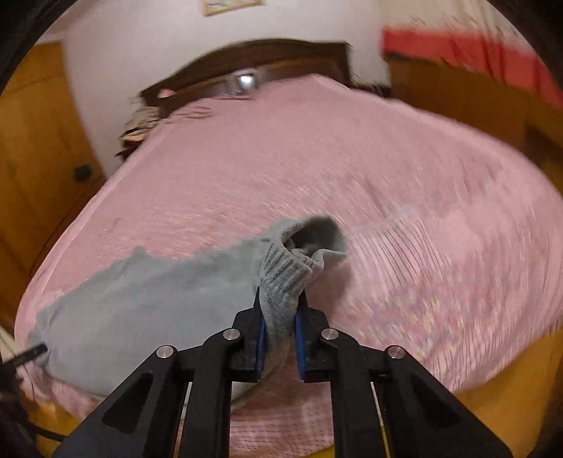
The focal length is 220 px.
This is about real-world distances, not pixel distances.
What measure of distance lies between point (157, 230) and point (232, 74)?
1.94m

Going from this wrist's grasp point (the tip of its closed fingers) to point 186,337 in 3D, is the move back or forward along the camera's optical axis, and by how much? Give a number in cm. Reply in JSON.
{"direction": "forward", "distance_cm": 3.8}

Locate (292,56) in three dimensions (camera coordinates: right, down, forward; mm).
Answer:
(122, -1653, 1478)

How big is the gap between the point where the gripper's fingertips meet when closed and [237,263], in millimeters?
98

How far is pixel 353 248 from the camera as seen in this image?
0.731 ft

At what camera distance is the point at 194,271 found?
0.734 feet

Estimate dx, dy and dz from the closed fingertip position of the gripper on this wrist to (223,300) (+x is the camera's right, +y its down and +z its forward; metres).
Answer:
(-0.052, 0.021, 0.061)

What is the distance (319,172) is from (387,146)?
17.7 cm

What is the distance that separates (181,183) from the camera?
0.46 meters

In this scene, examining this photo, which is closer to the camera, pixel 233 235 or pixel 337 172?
pixel 233 235

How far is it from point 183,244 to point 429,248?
0.31 metres

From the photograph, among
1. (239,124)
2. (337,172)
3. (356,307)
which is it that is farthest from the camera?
(239,124)

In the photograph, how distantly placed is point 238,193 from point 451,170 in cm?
38.3

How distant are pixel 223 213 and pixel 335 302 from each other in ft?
0.72

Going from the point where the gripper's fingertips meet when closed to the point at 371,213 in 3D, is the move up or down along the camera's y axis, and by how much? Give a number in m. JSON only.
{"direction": "up", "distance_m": 0.067}

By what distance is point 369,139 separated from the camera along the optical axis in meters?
0.43

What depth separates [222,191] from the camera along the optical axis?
1.243 ft

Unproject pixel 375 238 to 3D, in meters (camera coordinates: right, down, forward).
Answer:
(0.108, 0.001, 0.226)

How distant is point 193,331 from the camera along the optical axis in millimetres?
171

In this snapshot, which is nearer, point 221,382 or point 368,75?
point 221,382

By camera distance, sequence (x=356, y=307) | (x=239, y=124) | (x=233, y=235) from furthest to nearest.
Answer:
(x=239, y=124)
(x=233, y=235)
(x=356, y=307)

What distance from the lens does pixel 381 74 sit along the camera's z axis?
1566mm

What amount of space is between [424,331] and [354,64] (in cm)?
233.4

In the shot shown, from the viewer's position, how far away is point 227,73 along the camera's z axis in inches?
60.92

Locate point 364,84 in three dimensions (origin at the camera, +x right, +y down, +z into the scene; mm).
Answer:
(767, -1374, 1488)

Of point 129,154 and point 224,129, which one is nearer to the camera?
point 224,129

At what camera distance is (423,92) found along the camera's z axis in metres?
1.22
